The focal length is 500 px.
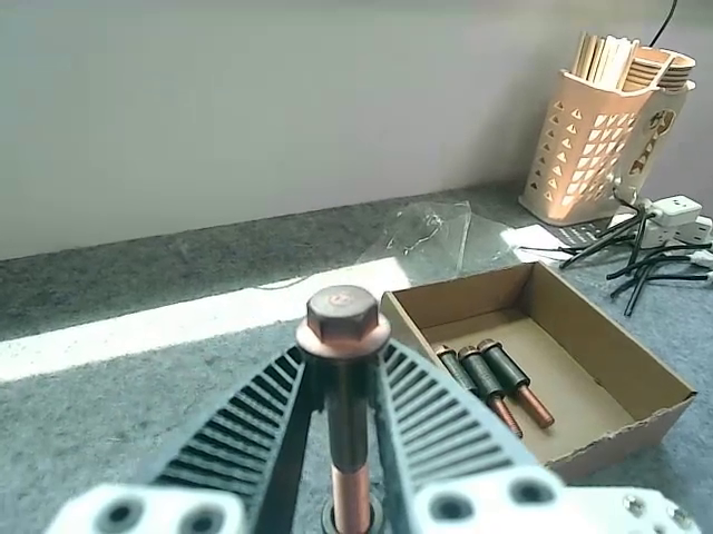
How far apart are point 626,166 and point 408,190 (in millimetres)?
246

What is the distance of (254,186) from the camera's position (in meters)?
0.501

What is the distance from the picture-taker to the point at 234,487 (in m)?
0.084

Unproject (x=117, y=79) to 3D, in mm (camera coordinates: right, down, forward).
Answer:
(-186, -145, 393)

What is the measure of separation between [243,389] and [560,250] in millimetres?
488

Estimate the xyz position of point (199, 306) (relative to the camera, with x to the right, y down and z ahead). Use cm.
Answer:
(-12.6, 3.3, 40.6)

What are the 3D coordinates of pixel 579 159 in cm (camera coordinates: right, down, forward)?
(23.7, -11.3, 53.5)

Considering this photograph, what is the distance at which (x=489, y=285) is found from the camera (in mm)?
415

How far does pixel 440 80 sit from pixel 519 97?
123 mm

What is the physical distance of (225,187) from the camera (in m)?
0.488

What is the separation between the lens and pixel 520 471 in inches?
3.14

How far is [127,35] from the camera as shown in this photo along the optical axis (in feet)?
1.245

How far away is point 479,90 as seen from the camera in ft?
1.852

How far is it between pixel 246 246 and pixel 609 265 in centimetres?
37.3

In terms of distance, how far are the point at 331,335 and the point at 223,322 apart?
0.304 meters

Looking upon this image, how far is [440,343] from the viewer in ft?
1.309

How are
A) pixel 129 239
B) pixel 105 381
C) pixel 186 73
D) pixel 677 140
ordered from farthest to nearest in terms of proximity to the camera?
pixel 677 140
pixel 129 239
pixel 186 73
pixel 105 381

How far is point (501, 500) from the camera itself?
75mm

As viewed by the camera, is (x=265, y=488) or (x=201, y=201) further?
(x=201, y=201)

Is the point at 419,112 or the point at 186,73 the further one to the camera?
the point at 419,112

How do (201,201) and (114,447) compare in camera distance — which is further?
(201,201)

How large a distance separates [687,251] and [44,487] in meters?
0.605

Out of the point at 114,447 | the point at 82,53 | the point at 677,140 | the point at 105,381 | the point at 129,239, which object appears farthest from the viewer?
the point at 677,140
